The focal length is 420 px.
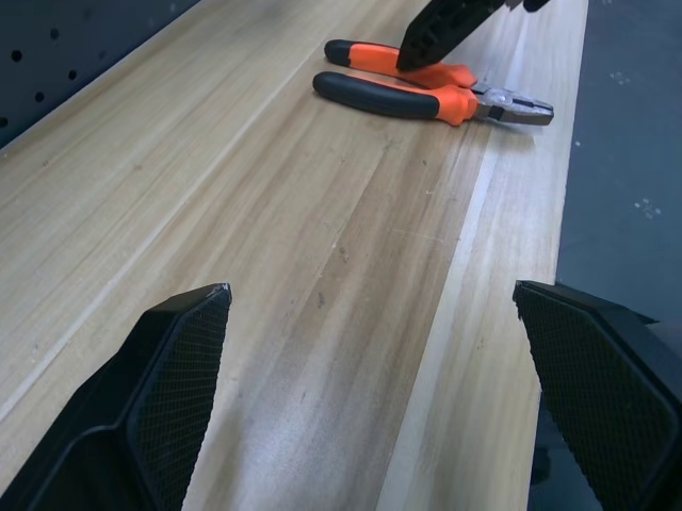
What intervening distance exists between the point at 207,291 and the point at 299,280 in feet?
0.334

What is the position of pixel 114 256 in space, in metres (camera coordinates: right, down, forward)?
(-0.105, -0.001, 0.193)

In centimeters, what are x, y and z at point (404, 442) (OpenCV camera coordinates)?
(2.5, 7.2, 16.3)

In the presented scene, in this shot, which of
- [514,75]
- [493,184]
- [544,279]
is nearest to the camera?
[544,279]

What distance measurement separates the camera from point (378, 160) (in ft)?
0.814

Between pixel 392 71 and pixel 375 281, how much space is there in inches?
6.59

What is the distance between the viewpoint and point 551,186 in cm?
25.4

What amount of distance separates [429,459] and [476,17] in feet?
0.719

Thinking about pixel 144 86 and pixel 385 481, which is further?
pixel 144 86

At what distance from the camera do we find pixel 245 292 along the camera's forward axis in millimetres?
190

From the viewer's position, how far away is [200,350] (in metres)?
0.082

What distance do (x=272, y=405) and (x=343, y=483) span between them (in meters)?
0.039

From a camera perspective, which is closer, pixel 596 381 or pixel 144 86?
pixel 596 381

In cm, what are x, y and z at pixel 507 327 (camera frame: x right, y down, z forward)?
(7.8, 3.3, 19.6)

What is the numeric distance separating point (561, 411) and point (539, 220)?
0.178 m

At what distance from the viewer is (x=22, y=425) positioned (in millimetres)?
152

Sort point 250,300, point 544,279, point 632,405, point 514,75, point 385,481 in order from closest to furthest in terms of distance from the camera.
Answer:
point 632,405
point 385,481
point 250,300
point 544,279
point 514,75

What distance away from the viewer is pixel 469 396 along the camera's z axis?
17.5cm

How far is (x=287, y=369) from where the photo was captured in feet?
0.565

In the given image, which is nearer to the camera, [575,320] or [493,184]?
[575,320]

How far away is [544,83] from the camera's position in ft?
1.037

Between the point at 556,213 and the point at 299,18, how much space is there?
239 millimetres

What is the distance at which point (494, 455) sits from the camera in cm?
16.4
